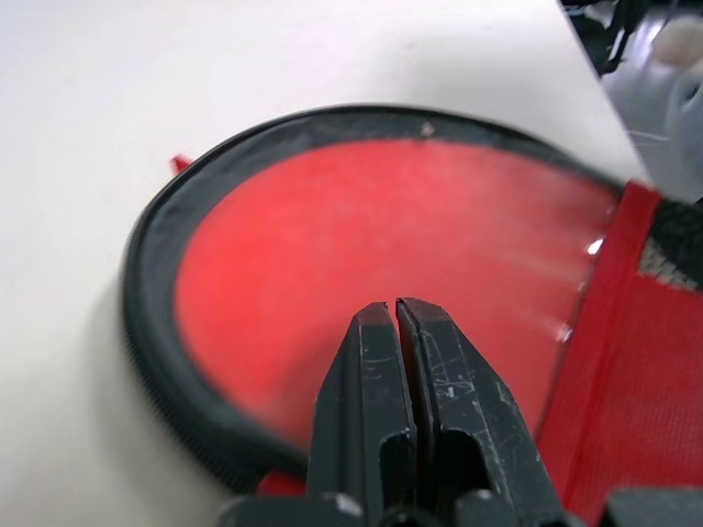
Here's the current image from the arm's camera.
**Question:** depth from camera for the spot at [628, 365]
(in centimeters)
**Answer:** 12cm

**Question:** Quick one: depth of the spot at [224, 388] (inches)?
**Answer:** 4in

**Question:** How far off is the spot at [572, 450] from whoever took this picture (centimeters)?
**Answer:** 10cm

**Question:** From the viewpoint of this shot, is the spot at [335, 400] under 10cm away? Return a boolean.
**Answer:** true

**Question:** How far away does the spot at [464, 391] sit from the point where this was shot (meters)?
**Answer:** 0.07m

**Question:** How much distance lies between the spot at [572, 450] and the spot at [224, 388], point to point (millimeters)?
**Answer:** 83mm

